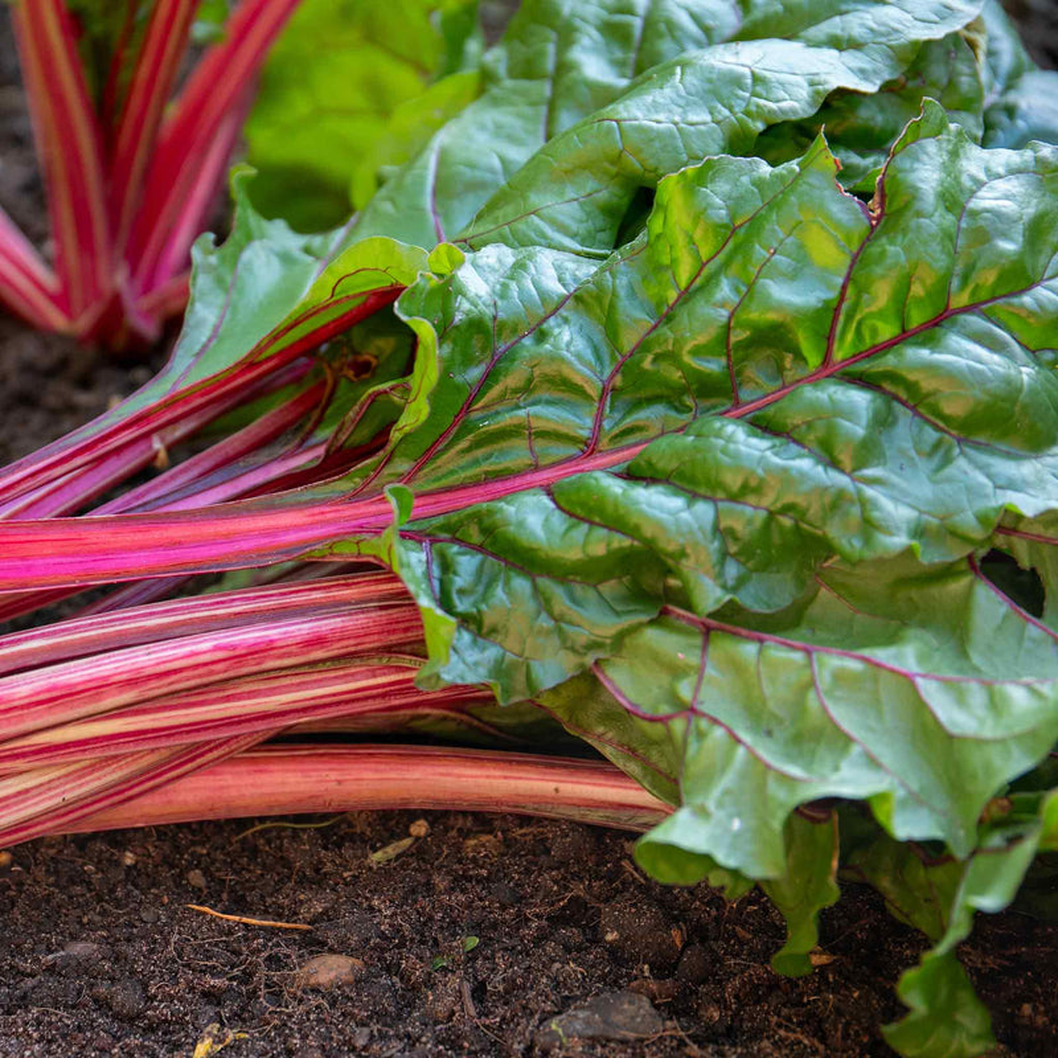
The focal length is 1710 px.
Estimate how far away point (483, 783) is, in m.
0.497
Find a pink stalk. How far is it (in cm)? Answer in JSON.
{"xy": [386, 787], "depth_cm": 50.1}
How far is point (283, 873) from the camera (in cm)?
49.9
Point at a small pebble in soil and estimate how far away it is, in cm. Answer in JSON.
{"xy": [642, 934], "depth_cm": 47.2}
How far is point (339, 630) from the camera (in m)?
0.478
